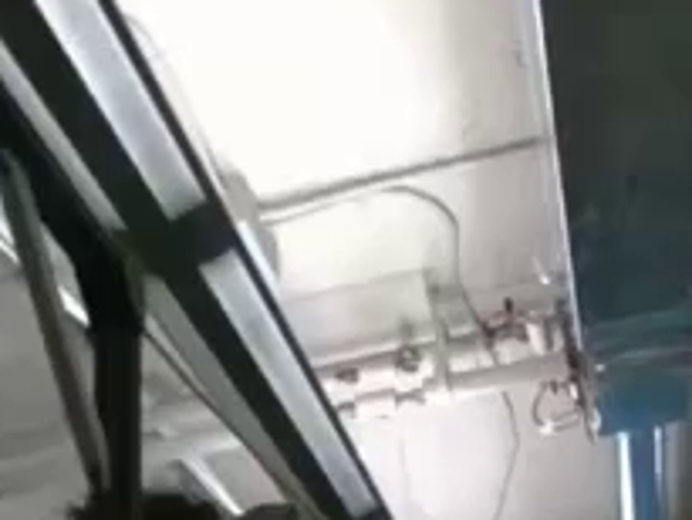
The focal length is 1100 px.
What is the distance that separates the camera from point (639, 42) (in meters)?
1.686

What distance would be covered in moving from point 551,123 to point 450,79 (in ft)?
0.881

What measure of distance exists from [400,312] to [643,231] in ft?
2.099

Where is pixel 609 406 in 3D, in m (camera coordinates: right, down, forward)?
(0.583, 0.323, 2.348)

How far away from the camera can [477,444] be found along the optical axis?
2814 mm

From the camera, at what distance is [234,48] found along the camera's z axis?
1.926 meters

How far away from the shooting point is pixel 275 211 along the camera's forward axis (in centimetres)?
219.3

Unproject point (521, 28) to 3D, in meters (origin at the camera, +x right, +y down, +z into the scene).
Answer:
(0.312, -0.401, 1.929)

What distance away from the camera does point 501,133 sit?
6.837ft

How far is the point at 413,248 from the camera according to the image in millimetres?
2288

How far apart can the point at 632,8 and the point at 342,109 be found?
58.8 centimetres

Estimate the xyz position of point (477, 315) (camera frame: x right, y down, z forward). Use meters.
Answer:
(0.302, 0.127, 2.450)

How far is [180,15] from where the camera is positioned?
1.875 m

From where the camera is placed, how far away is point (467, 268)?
234.3 centimetres

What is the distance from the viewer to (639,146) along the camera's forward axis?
6.016 ft

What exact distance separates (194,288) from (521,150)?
32.19 inches
